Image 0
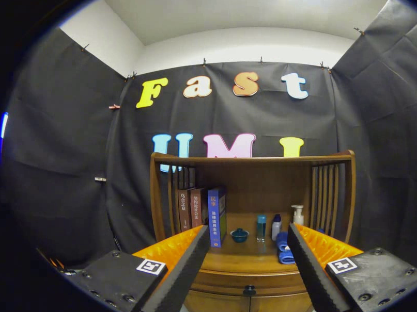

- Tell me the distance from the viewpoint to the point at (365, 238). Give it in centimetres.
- about 54.3 cm
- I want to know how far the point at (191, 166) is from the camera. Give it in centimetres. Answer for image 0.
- about 73.3 cm
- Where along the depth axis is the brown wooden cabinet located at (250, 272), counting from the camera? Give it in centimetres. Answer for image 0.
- about 36.8 cm
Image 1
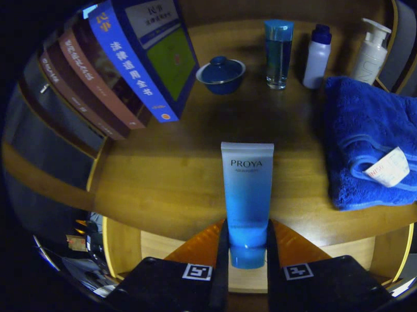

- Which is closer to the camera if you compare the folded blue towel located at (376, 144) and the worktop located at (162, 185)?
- the folded blue towel
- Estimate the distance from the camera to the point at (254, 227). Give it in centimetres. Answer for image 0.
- about 68.2 cm
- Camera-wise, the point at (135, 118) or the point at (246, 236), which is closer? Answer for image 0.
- the point at (246, 236)
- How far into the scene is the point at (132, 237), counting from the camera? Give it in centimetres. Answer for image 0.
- about 117.7 cm
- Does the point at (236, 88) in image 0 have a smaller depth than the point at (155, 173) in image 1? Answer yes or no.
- no
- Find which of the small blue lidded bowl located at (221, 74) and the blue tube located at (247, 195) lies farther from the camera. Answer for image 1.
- the small blue lidded bowl
